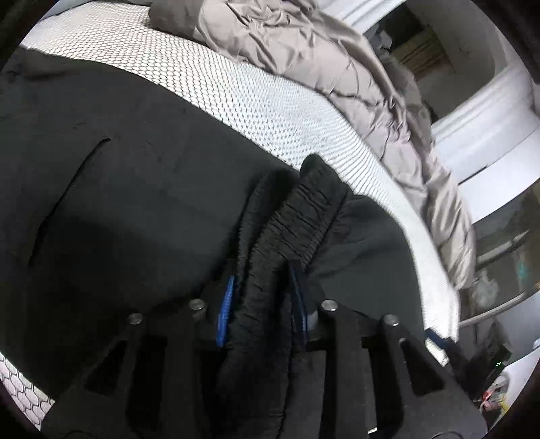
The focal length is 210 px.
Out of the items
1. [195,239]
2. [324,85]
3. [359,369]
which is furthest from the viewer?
[324,85]

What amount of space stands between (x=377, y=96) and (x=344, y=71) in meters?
0.147

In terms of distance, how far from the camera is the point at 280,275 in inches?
4.81

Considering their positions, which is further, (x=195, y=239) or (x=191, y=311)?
(x=195, y=239)

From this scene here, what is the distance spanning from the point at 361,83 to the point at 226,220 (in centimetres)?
61.2

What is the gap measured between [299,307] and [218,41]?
0.406 m

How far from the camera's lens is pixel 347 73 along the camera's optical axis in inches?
17.89

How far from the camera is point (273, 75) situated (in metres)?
0.361

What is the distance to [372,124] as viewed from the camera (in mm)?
507

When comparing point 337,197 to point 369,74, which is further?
point 369,74

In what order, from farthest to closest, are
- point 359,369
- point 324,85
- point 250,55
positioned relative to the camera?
point 324,85 > point 250,55 > point 359,369

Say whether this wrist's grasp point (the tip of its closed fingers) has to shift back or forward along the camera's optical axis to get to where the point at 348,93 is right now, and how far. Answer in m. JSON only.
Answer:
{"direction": "forward", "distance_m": 0.351}

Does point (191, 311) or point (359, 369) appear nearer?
point (359, 369)

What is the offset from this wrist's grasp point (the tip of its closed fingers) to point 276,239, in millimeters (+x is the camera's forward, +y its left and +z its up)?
(1, -9, 18)

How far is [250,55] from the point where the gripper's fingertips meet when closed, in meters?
0.376

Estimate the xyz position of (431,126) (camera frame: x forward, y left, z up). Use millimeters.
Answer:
(586, -694, 355)

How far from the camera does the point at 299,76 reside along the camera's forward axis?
0.394m

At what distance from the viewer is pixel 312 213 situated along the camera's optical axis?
0.470 feet

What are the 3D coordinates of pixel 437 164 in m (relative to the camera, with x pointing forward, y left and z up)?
(0.545, -0.643, 0.176)

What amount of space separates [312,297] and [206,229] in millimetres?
74

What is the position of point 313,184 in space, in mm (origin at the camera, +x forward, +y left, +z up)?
(150, -37, 21)

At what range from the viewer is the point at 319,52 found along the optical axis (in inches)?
15.60

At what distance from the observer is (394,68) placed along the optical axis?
56.3 centimetres

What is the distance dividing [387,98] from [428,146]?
9.29 inches

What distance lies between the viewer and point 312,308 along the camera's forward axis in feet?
0.253

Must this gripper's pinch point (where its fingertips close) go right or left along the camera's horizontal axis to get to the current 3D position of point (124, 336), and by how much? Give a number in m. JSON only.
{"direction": "left", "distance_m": 0.049}

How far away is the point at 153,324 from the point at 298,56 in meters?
0.498
